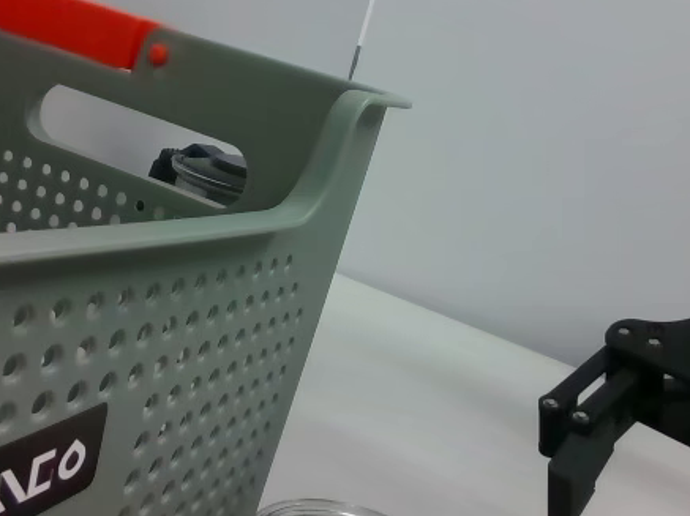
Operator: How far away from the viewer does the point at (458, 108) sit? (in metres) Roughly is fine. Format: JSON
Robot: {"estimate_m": 0.85}
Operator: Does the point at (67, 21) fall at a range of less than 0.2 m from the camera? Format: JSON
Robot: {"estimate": false}
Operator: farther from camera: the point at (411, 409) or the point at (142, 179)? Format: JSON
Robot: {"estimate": "point at (411, 409)"}
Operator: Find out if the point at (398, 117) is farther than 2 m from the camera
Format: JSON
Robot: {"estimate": false}
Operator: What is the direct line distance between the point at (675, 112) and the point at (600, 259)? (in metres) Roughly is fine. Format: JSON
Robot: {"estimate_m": 0.13}
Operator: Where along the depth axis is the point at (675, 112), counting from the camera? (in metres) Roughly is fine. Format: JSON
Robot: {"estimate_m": 0.79}
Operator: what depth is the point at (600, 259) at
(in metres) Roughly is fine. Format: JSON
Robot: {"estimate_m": 0.82}
